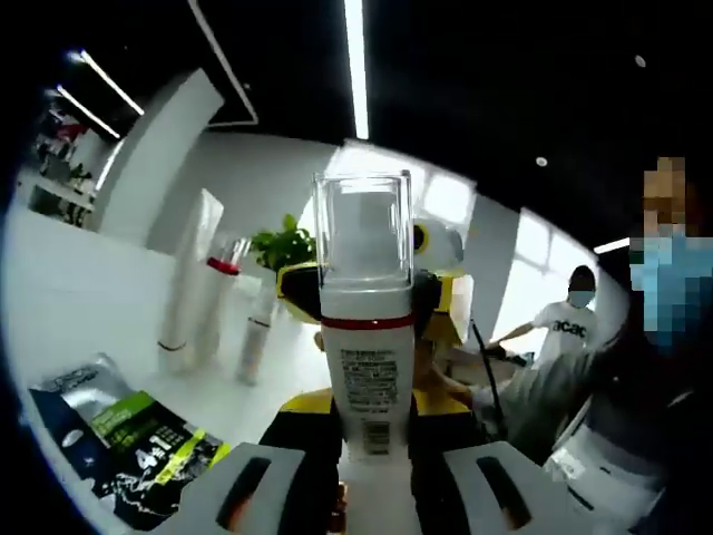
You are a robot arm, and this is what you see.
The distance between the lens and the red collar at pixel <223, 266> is 23.9 centimetres.
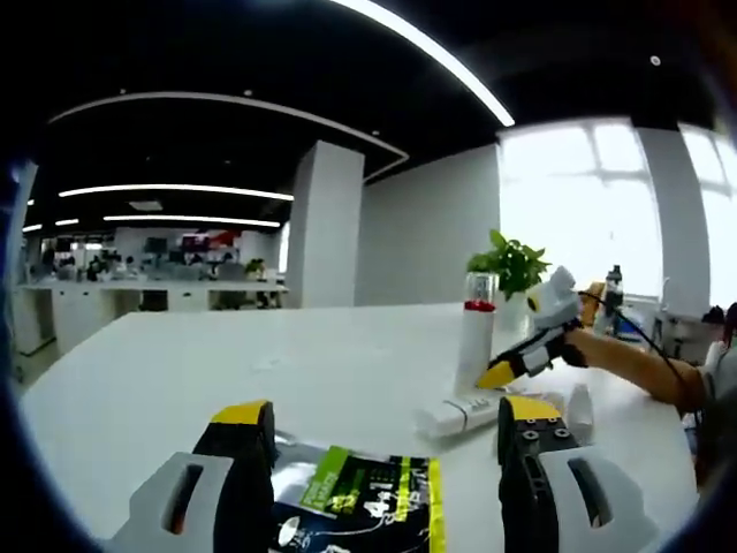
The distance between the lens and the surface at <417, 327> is 77.5 centimetres.
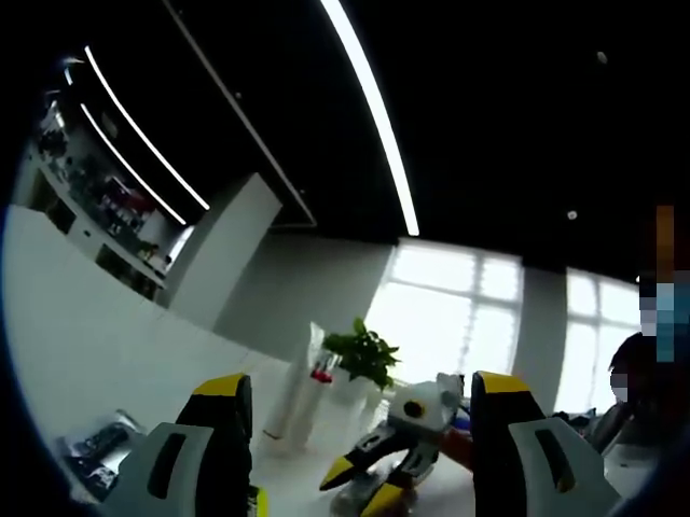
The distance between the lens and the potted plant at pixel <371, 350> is 97.4 centimetres.
